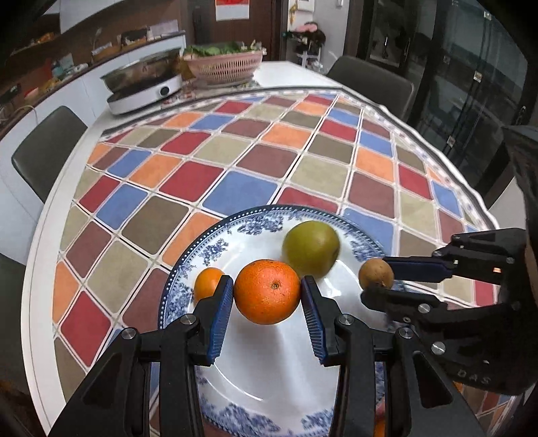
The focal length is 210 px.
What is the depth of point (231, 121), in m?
0.349
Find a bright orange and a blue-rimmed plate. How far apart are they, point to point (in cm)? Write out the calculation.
Bright orange: pixel (266, 288), depth ≈ 10.7 cm
Blue-rimmed plate: pixel (268, 386), depth ≈ 12.5 cm
Offset across the image ≈ 8.8 cm
Depth offset = 12.5 − 10.7 = 1.8 cm
Distance = √(offset across the image² + depth offset²) = √(8.8² + 1.8²) = 9.0 cm
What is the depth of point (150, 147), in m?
0.307
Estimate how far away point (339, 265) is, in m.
0.184
